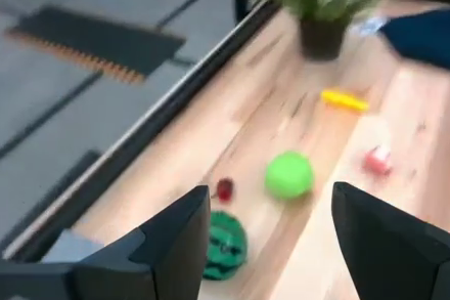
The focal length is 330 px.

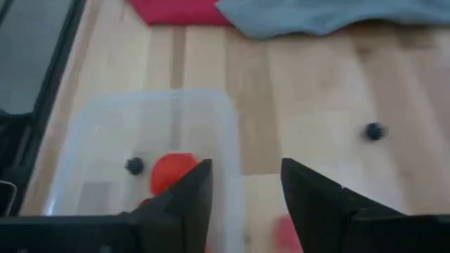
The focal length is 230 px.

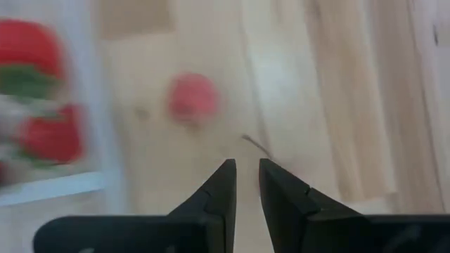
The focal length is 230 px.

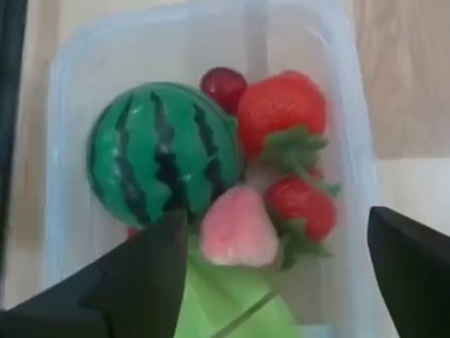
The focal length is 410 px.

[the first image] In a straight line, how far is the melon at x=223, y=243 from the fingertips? Roughly 7.5 in.
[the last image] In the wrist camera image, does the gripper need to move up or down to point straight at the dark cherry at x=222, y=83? Up.
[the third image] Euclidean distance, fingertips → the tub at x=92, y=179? Roughly 4.0 in.
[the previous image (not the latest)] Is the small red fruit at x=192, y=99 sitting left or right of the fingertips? Left.
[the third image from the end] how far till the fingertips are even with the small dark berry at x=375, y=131 Roughly 3.2 in.
